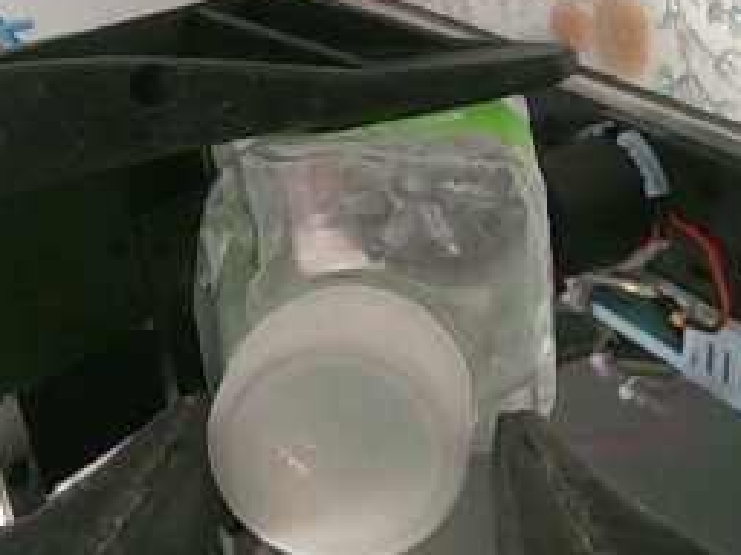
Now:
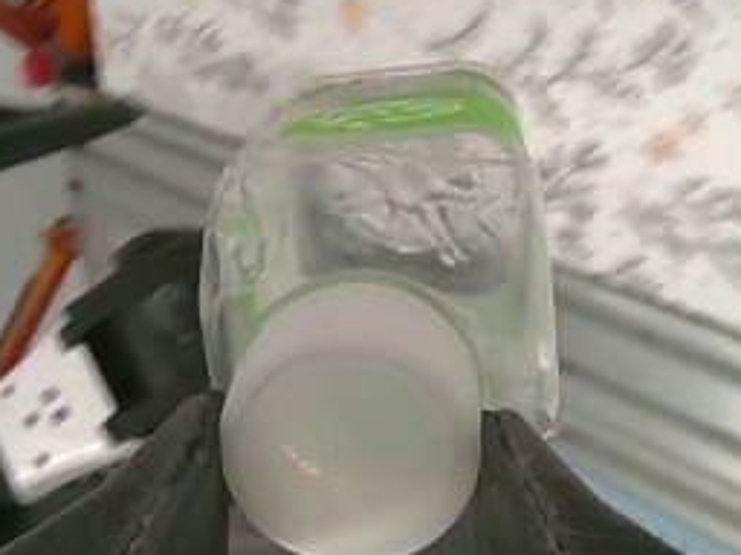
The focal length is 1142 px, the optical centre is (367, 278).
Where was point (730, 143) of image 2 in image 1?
out of view
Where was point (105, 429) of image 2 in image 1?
hidden
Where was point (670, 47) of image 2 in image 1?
out of view
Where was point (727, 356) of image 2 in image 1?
out of view
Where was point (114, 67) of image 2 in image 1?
out of view
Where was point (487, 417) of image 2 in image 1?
on the gripper
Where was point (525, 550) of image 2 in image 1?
on the gripper
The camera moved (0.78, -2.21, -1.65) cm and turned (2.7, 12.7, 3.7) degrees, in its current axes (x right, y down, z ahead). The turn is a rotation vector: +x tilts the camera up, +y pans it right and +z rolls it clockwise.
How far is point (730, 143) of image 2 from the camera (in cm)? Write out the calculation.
Same point in image 1: out of view, so can't triangulate
Depth by eye ≈ 40.1 cm
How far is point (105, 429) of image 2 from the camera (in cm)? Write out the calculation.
Same point in image 1: hidden, so can't triangulate
Depth by eye ≈ 47.9 cm
